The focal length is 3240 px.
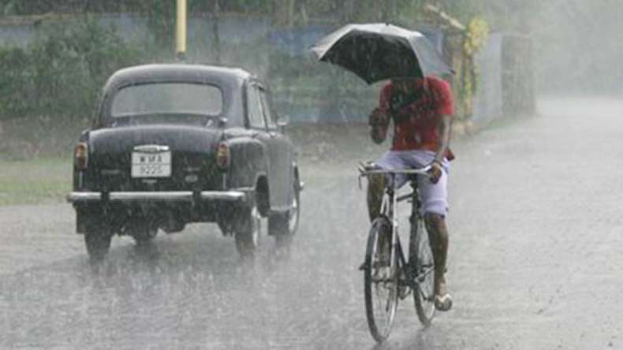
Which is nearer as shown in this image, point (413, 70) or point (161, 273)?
point (413, 70)

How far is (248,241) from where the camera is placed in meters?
28.4

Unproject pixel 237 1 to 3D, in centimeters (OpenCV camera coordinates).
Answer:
(-165, -390, 7262)

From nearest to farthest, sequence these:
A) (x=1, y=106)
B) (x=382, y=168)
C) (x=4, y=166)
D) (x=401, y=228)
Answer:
(x=382, y=168)
(x=401, y=228)
(x=4, y=166)
(x=1, y=106)

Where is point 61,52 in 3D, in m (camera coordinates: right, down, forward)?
(-5.15, -2.53, 66.81)

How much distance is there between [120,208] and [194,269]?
3.11ft

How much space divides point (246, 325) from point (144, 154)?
23.4ft

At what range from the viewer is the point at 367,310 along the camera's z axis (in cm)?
1853

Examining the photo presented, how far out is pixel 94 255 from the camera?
2853 cm

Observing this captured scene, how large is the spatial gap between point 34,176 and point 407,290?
96.4 ft

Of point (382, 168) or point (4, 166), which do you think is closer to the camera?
point (382, 168)

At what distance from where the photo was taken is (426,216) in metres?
19.9

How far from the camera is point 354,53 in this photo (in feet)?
68.7

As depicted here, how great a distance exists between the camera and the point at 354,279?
25.6 metres

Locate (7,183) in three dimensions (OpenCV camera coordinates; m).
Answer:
(-4.44, 0.12, 47.31)

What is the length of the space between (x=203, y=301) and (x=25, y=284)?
8.94 ft

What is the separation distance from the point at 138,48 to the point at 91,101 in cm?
322

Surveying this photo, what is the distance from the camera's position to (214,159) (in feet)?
90.4

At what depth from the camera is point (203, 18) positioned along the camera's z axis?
239 feet

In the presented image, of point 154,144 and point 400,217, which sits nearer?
point 154,144

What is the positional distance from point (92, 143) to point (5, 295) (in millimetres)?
4151

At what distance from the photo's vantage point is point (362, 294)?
23750 millimetres

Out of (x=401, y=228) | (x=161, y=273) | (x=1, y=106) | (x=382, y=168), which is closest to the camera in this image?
(x=382, y=168)
